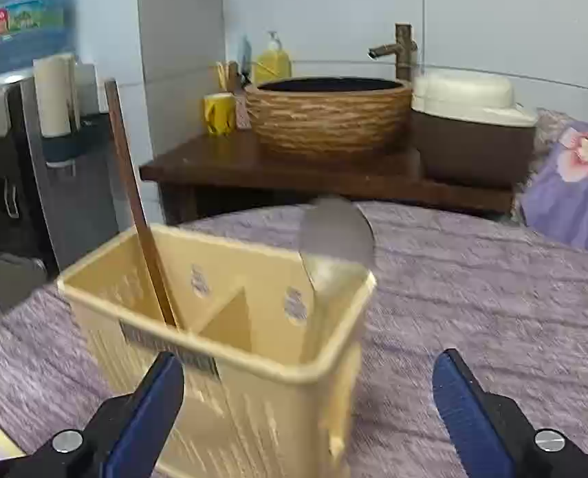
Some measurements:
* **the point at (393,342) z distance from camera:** 36.0 centimetres
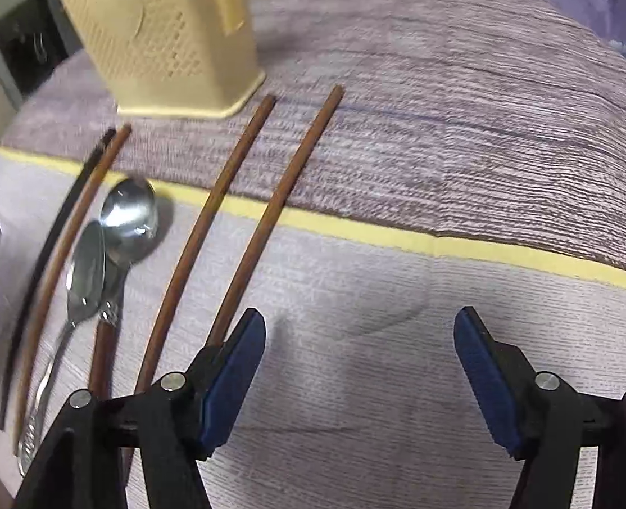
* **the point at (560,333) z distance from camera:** 11.7 centimetres
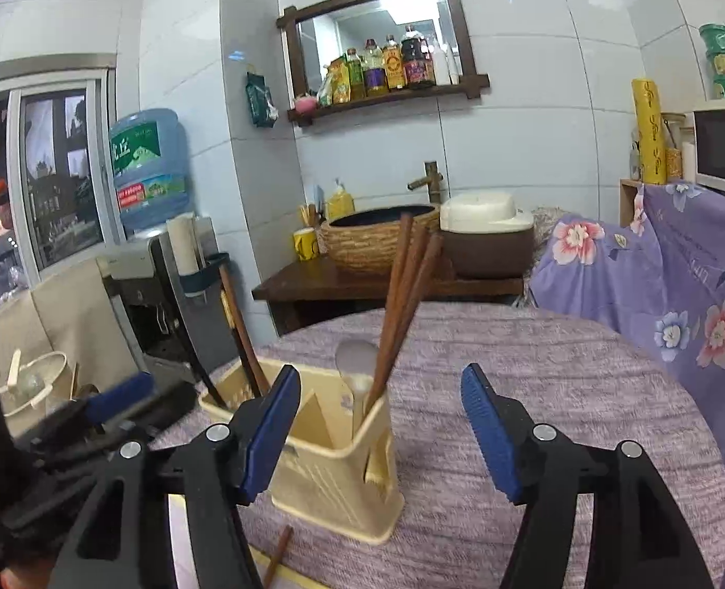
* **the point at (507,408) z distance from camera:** 8.8 centimetres
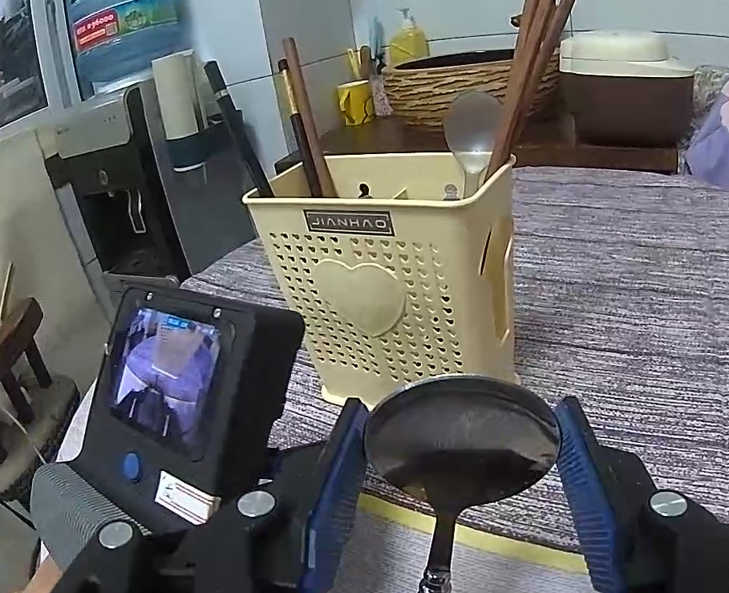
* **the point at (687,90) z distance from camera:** 61.2 centimetres
